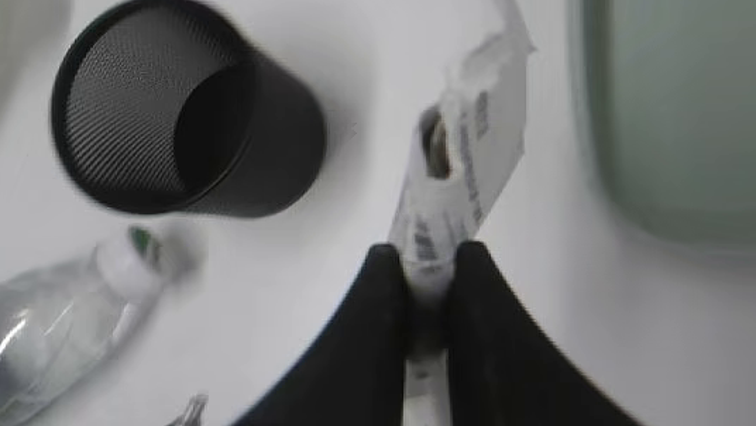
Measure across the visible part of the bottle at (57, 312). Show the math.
True size ≈ 5.6 cm
Edge pixels: (39, 270), (85, 374)
Apparent size = √((85 − 39)² + (374 − 270)²) = 114 px
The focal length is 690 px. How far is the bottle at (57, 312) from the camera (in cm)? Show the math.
Distance = focal length × true size / apparent size = 690 × 5.6 / 114 = 33.9 cm
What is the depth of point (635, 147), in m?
0.331
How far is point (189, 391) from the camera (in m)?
0.341
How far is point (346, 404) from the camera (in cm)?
7.3
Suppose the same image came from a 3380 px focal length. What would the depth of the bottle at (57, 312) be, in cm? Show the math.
Distance = focal length × true size / apparent size = 3380 × 5.6 / 114 = 166.0 cm
